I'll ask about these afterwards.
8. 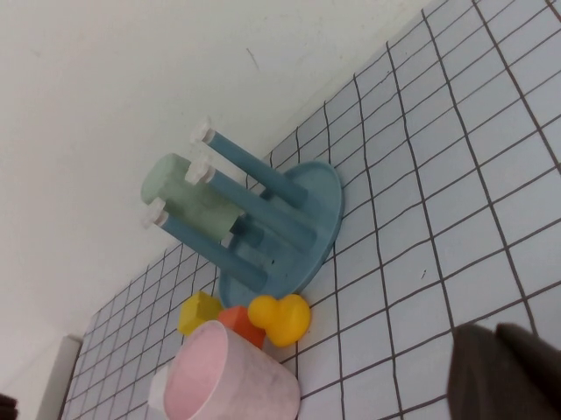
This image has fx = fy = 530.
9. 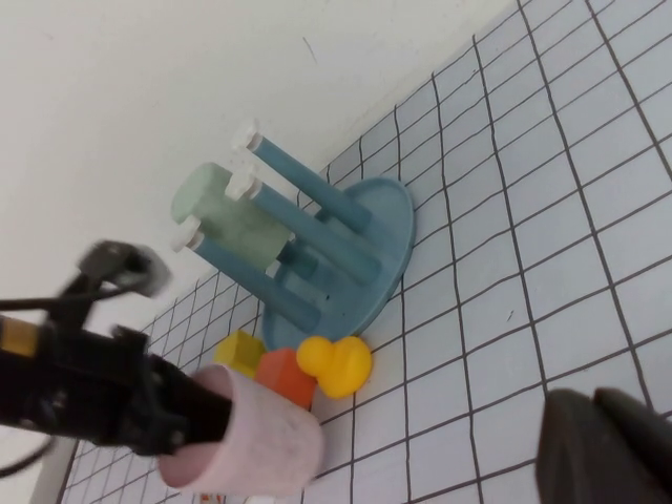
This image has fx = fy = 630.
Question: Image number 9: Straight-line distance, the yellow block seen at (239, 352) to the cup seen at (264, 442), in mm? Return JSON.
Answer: {"estimate_mm": 165}

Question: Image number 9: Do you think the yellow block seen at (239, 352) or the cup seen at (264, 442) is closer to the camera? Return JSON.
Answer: {"estimate": "cup"}

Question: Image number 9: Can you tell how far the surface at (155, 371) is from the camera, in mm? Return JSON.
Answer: {"estimate_mm": 357}

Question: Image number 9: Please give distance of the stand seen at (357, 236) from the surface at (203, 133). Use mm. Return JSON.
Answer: {"estimate_mm": 213}

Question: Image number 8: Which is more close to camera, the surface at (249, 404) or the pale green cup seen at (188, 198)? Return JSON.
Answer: {"estimate": "surface at (249, 404)"}

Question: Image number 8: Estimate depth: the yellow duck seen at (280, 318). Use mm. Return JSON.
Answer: {"estimate_mm": 421}

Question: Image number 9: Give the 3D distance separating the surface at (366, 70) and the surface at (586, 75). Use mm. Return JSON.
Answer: {"estimate_mm": 212}

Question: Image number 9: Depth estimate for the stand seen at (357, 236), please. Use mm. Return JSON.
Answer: {"estimate_mm": 506}

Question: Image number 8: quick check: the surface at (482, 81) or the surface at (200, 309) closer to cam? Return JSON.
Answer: {"estimate": "surface at (482, 81)"}

